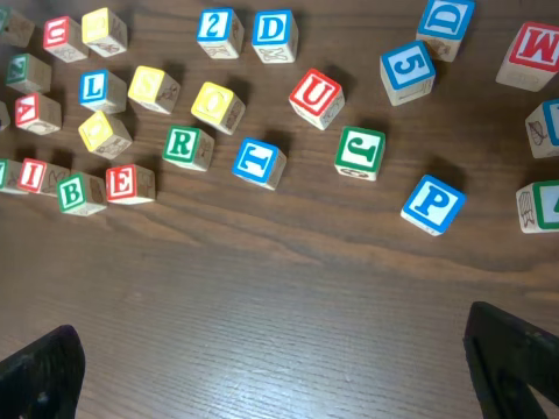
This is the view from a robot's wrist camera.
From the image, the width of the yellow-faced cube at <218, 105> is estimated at 0.04m.
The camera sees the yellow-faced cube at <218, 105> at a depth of 0.31m.
